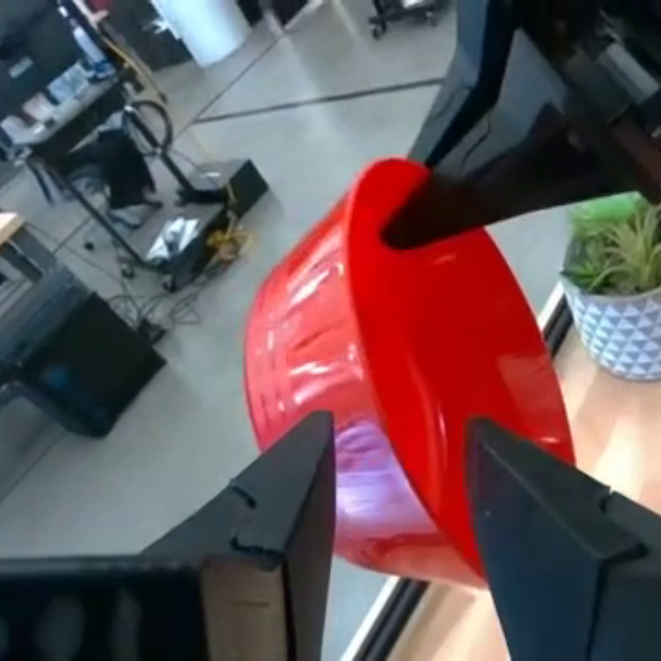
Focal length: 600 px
Would moving the gripper 7 centimeters in its pointing direction leave it still before the red mini bowl near [395, 342]?
yes
Hey, is the hand aimed at the red mini bowl near [395, 342] to within about 3.4 centimeters?
yes
